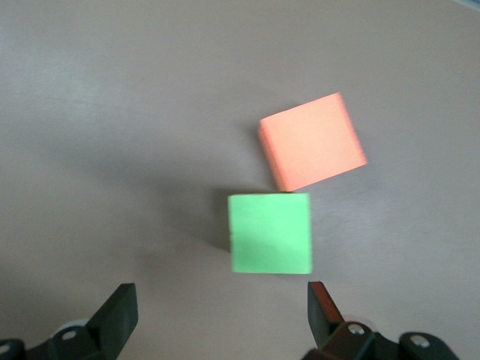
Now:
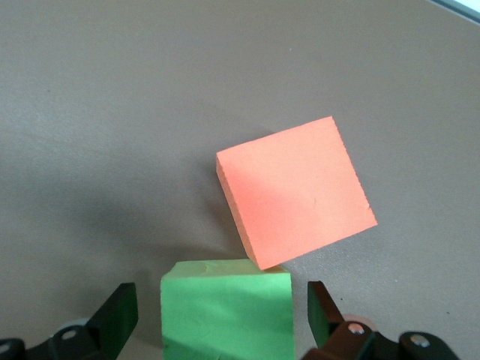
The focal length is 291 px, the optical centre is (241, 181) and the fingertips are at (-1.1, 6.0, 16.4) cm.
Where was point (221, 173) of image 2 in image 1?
[262, 133]
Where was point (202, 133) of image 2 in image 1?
[248, 106]
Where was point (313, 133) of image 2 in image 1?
[325, 105]
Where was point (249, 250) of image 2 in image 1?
[280, 182]
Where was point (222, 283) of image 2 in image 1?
[265, 198]
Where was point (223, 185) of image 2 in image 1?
[262, 141]
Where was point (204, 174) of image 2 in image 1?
[249, 134]
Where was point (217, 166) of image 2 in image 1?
[259, 129]
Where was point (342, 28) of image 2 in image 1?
[355, 17]
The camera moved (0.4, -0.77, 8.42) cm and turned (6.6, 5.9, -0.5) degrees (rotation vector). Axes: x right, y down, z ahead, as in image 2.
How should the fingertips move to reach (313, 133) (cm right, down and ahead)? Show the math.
Same point in image 1: (325, 105)
Lens distortion: small
With the camera's turn undone = (325, 105) rotated by (-6.6, -5.9, 0.5) degrees = (292, 142)
Disparity in x = 292 - 313 = -21 px
Pixels from centre = 292 - 241 = 51 px
Depth = (focal length * move right - pixels from centre * move ahead) / disparity = (291 * 0.4 - 51 * 8.42) / (-21) = (116.4 - 429.42) / (-21) = -313.02 / (-21) = 14.9 cm
Right of the camera = (x - centre x) * depth / focal length = (313 - 241) * 14.9 / 291 = 3.7 cm
Down from the camera = (y - centre y) * depth / focal length = (133 - 181) * 14.9 / 291 = -2.5 cm
From the fingertips = (right, down, depth) - fingertips = (3.7, -2.5, 14.9) - (-1.1, 6.0, 16.4) = (4.8, -8.5, -1.5) cm
If I closed now, would that point be between the fingertips? no
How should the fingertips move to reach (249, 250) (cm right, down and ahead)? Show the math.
Same point in image 1: (280, 182)
Lens distortion: small
With the camera's turn undone = (280, 182) rotated by (-6.6, -5.9, 0.5) degrees = (250, 216)
Disparity in y = 216 - 250 = -34 px
Pixels from centre = 216 - 181 = 35 px
Depth = (focal length * move down - pixels from centre * move ahead) / disparity = (291 * (-0.77) - 35 * 8.42) / (-34) = (-224.07 - 294.7) / (-34) = -518.77 / (-34) = 15.3 cm
Right of the camera = (x - centre x) * depth / focal length = (249 - 241) * 15.3 / 291 = 0.4 cm
Down from the camera = (y - centre y) * depth / focal length = (250 - 181) * 15.3 / 291 = 3.6 cm
From the fingertips = (right, down, depth) - fingertips = (0.4, 3.6, 15.3) - (-1.1, 6.0, 16.4) = (1.5, -2.4, -1.1) cm
If I closed now, would that point be between the fingertips? no
